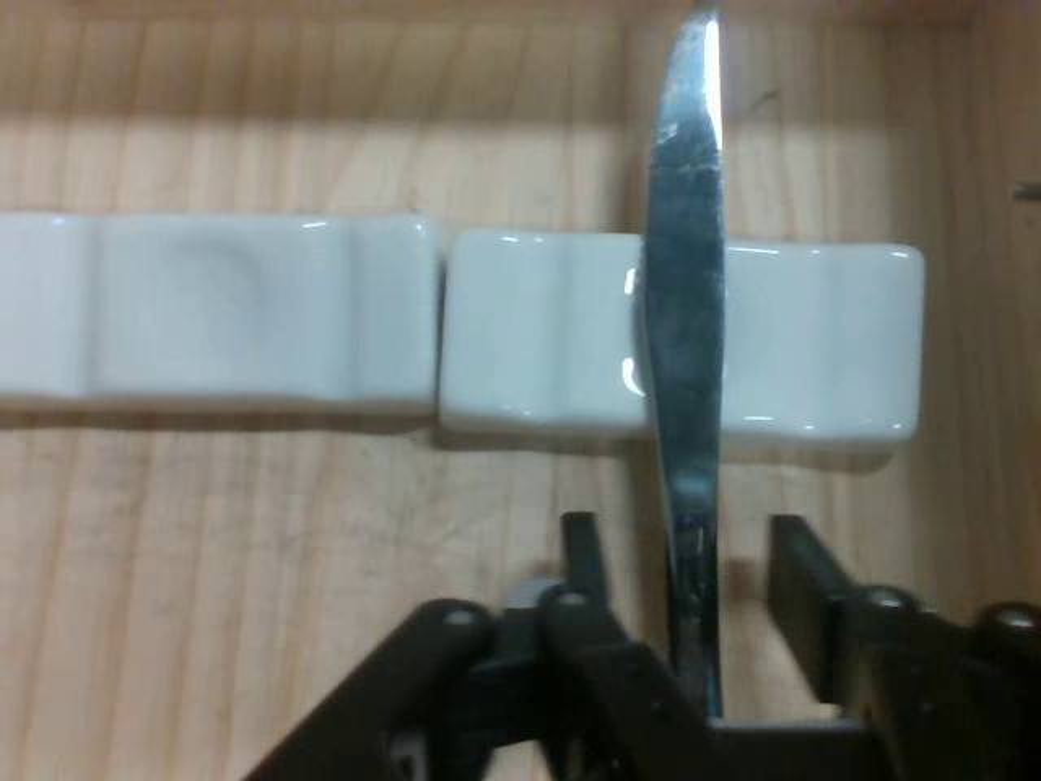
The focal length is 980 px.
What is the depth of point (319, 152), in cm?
25.9
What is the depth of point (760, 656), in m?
0.22
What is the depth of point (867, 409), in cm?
21.7
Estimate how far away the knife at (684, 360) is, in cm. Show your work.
Physical size ≈ 1.7 cm
Opposite edges: (644, 360), (721, 360)
Size in the image = 721 − 644 = 77 px
Depth = focal length × physical size ÷ size in the image = 980 × 1.7 ÷ 77 = 21.6 cm
